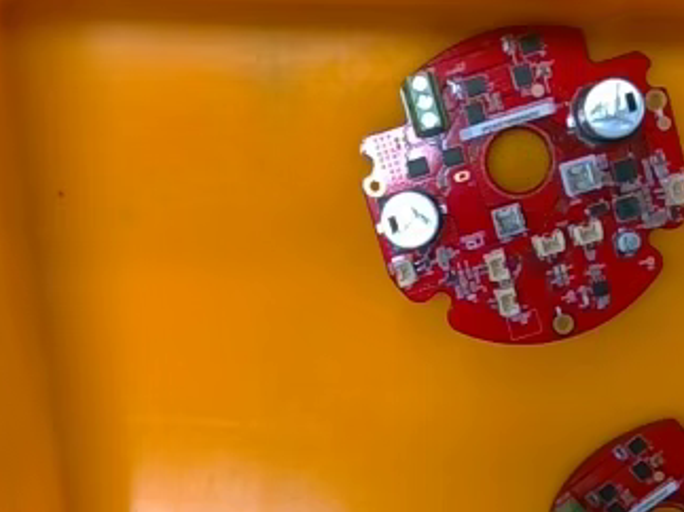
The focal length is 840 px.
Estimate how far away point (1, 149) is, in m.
0.24
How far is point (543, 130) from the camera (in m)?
0.24
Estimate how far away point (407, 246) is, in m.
0.24
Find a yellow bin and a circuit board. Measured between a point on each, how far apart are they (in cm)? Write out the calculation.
Yellow bin: at (166, 375), depth ~ 27.5 cm
Circuit board: at (615, 155), depth ~ 23.8 cm
Offset across the image ~ 15.3 cm
Depth offset = 27.5 - 23.8 = 3.7 cm
Total distance = sqrt(offset across the image**2 + depth offset**2) = sqrt(15.3**2 + 3.7**2) = 15.7 cm
